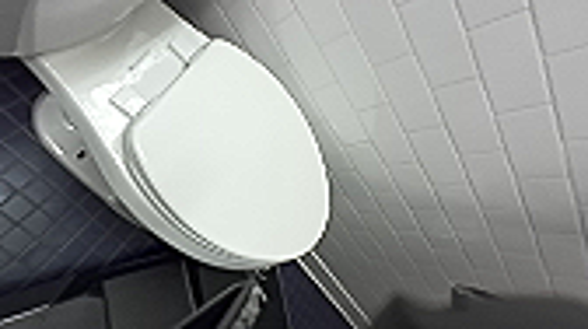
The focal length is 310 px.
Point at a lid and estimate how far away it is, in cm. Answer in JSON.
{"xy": [222, 145], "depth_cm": 54.1}
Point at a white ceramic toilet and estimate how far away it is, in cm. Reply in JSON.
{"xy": [169, 120], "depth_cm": 48.2}
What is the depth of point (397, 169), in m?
0.719
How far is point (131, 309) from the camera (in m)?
0.625
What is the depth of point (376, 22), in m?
0.519
